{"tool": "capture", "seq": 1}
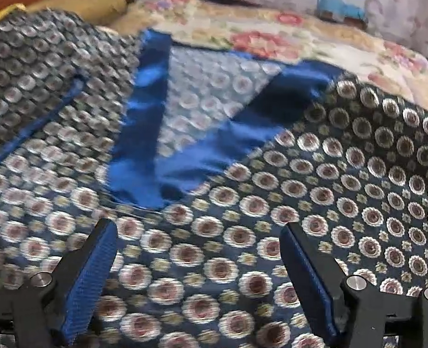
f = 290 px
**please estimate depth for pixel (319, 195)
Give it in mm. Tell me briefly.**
223mm from the camera.

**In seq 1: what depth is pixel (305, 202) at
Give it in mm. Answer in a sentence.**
It's about 219mm away.

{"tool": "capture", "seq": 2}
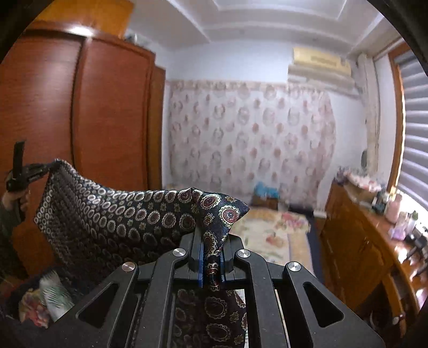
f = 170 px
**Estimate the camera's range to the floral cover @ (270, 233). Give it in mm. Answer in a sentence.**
I'd say 1109mm.

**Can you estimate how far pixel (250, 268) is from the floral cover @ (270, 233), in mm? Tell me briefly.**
Around 1185mm, point to point.

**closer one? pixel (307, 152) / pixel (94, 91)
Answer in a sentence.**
Pixel (94, 91) is nearer.

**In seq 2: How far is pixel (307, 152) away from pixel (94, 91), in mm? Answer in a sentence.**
I get 2153mm.

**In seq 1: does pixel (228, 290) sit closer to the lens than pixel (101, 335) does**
No

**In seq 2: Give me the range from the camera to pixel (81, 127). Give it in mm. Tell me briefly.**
Roughly 760mm.

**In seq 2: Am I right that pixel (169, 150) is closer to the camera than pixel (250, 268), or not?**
No

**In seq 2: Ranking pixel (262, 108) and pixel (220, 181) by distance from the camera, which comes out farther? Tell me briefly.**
pixel (220, 181)

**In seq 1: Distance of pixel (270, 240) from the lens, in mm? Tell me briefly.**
Close to 200mm.

